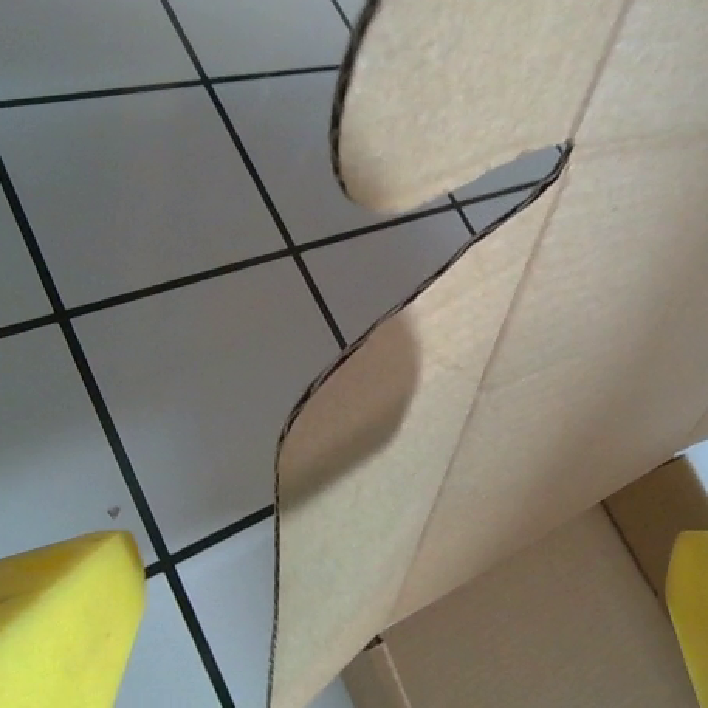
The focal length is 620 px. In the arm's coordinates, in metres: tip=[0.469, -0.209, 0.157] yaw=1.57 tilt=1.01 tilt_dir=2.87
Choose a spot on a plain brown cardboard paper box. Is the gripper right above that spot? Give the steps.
Plain brown cardboard paper box: pixel (648, 309)
Going straight down, the gripper lands at: (347, 582)
Gap right in the picture ≈ 0.053 m
Gap up in the picture ≈ 0.053 m
Picture right, in the arm's axes = (cos(yaw), sin(yaw)) = (cos(1.57), sin(1.57)) = (0.001, 1.000)
Picture up, in the arm's axes = (-sin(yaw), cos(yaw)) = (-1.000, 0.001)
Move = gap right × picture right + gap up × picture up = 0.053 × (0.001, 1.000) + 0.053 × (-1.000, 0.001) = (-0.053, 0.053) m
Target = tip + move = (0.469, -0.209) + (-0.053, 0.053) = (0.416, -0.156) m
Distance to move = √((-0.053)² + 0.053²) = 0.075 m
Lined up (within 0.02 m)? 0.075 ≥ 0.02, so no
